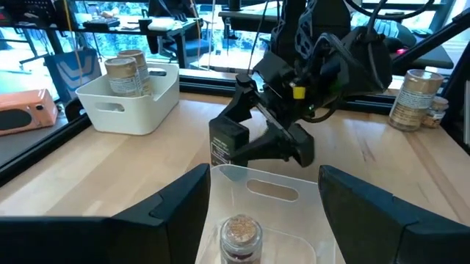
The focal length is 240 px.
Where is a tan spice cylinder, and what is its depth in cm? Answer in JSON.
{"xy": [423, 81], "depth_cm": 42.3}
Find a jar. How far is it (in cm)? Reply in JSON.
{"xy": [240, 230], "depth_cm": 21.5}
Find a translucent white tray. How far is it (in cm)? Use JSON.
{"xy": [289, 215], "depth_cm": 30.4}
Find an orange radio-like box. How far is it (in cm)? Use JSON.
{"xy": [28, 109], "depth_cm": 198.9}
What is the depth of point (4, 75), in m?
3.101
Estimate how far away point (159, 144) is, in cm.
43.1
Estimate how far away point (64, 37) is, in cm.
245.3
